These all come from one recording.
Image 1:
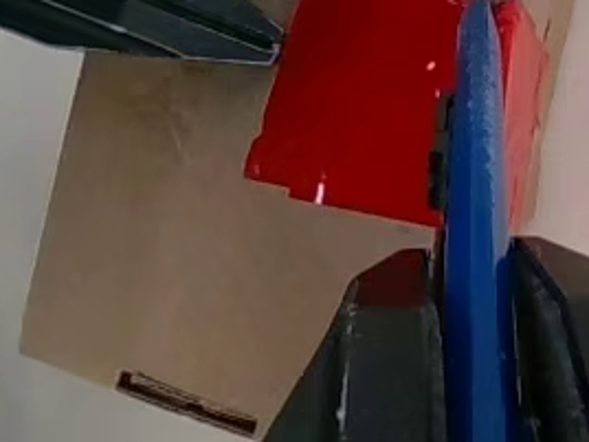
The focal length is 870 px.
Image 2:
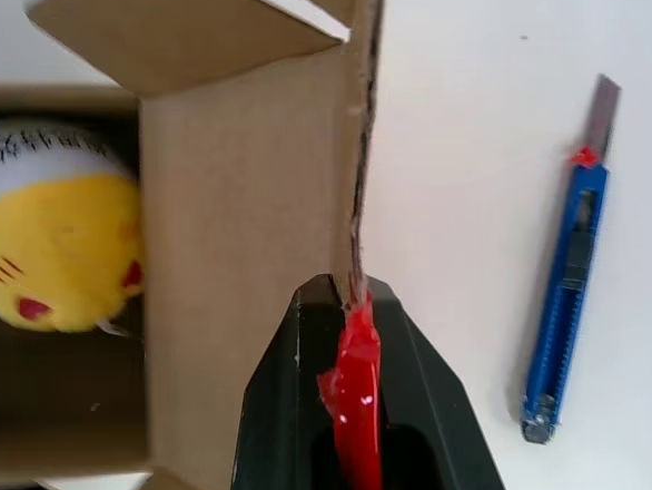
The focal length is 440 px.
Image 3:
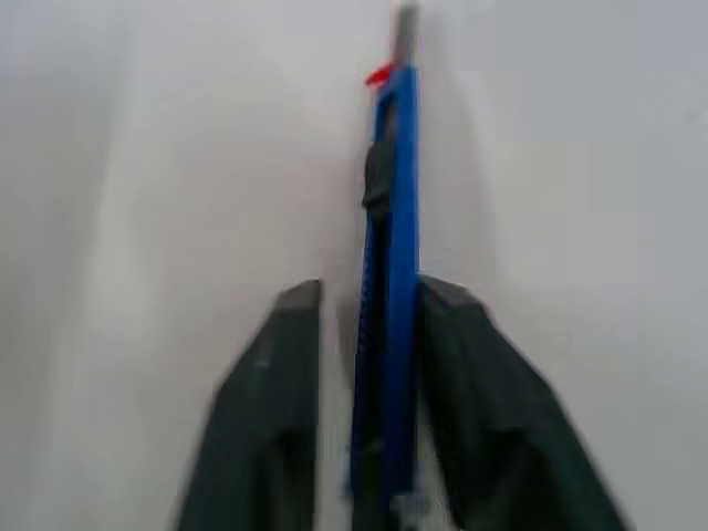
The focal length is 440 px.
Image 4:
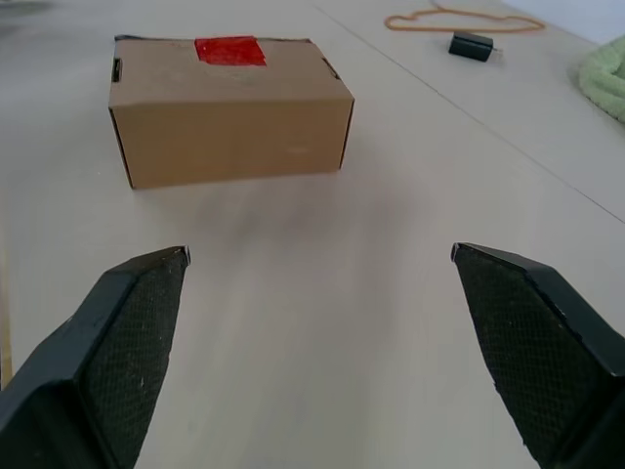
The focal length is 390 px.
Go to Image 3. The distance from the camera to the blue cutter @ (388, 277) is 89 mm.
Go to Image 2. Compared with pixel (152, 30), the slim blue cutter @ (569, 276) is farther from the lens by 84 mm.
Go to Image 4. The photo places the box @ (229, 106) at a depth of 234 mm.
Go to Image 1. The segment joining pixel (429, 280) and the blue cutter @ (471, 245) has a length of 5 mm.
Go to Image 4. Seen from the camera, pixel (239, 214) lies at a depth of 259 mm.
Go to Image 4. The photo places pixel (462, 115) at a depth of 397 mm.
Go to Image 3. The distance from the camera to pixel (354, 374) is 104 mm.
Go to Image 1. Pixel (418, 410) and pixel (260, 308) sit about 105 mm from each other.
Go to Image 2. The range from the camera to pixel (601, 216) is 206 mm.
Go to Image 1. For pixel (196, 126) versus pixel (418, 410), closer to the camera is pixel (418, 410).
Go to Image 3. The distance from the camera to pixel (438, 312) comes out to 75 mm.
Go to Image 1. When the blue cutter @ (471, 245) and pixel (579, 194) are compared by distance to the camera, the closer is the blue cutter @ (471, 245).
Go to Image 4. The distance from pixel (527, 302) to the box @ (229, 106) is 205 mm.
